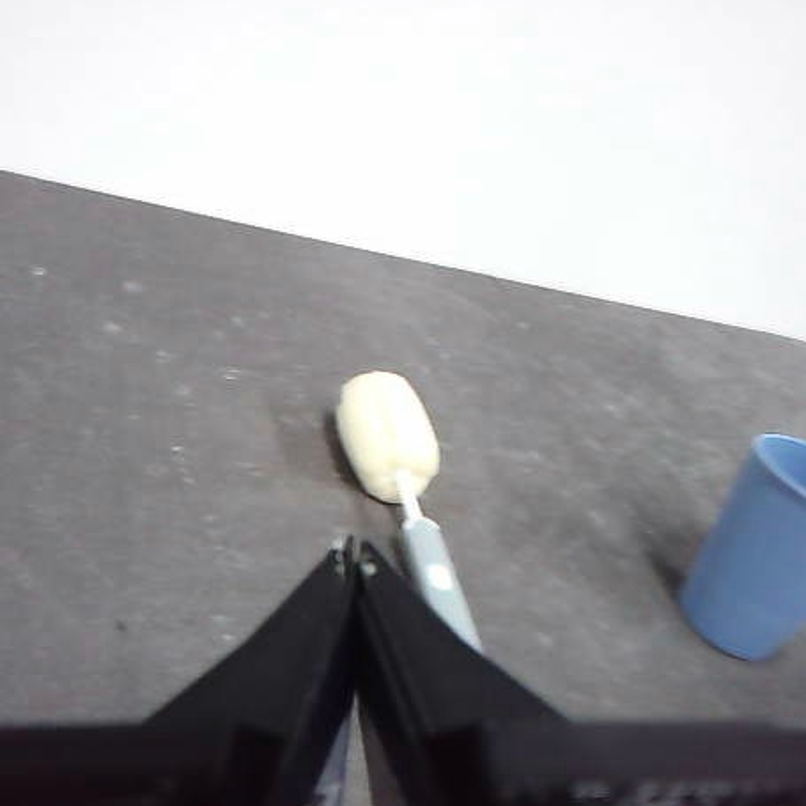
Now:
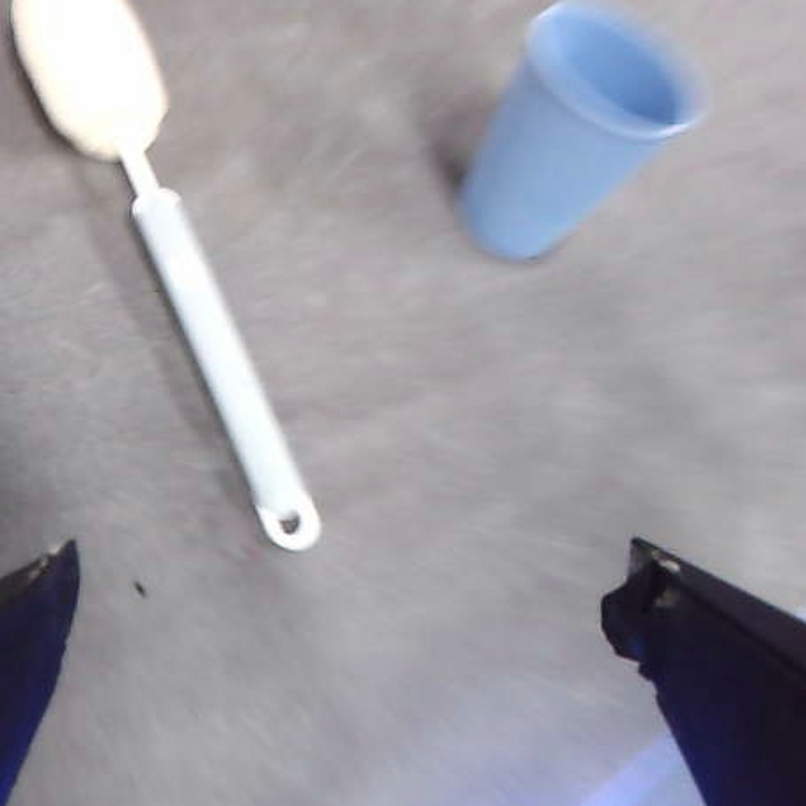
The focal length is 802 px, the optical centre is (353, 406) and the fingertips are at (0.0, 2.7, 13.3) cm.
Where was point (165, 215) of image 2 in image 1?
[428, 535]
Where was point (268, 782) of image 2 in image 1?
out of view
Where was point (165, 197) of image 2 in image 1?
[429, 523]
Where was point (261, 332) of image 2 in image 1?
[494, 650]
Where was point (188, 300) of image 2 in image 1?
[441, 598]
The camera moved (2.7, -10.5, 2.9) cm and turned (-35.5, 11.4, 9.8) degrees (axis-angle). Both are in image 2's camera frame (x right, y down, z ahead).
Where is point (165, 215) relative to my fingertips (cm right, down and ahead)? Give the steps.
Match in image 1: (428, 535)
Lens distortion: small
Without the rotation = (428, 535) rotated by (35.5, -11.4, -9.8) degrees = (239, 7)
Shift in y = 7 - 215 = -208 px
Pixels from centre = 7 - 406 = -399 px
Depth = (focal length × move down - pixels from centre × move ahead) / shift = (802 × (-10.5) - (-399) × 2.9) / (-208) = (-8421 - (-1157.1)) / (-208) = -7263.9 / (-208) = 34.9 cm
Right of the camera = (x - centre x) × depth / focal length = (165 - 353) × 34.9 / 802 = -8.2 cm
Down from the camera = (y - centre y) × depth / focal length = (215 - 406) × 34.9 / 802 = -8.3 cm
From the fingertips = (right, down, depth) - fingertips = (-8.2, -8.3, 34.9) - (0.0, 2.7, 13.3) = (-8.2, -11.0, 21.6) cm
Between the fingers? no
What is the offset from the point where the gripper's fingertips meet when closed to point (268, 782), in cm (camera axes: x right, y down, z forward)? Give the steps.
Match in image 1: out of view, so can't triangulate
Depth by eye ≈ 27.7 cm
Right of the camera = (x - centre x) × depth / focal length = (268 - 353) × 27.7 / 802 = -2.9 cm
Down from the camera = (y - centre y) × depth / focal length = (782 - 406) × 27.7 / 802 = 13.0 cm
From the fingertips = (right, down, depth) - fingertips = (-2.9, 13.0, 27.7) - (0.0, 2.7, 13.3) = (-2.9, 10.3, 14.4) cm
Between the fingers? no
